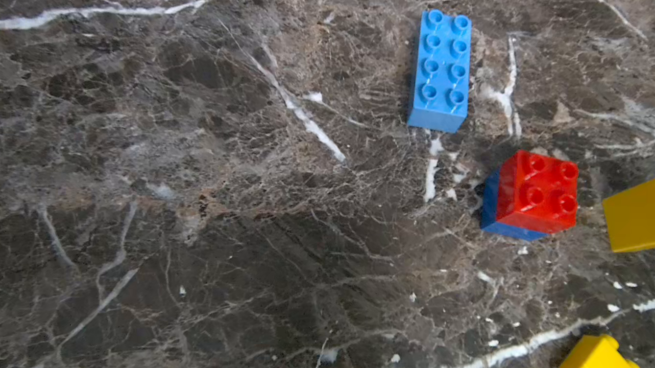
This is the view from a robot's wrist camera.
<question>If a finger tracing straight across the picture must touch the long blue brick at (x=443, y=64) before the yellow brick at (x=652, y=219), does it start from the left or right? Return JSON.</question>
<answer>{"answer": "left"}</answer>
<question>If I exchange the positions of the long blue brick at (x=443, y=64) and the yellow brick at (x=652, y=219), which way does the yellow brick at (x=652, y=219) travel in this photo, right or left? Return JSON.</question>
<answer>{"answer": "left"}</answer>
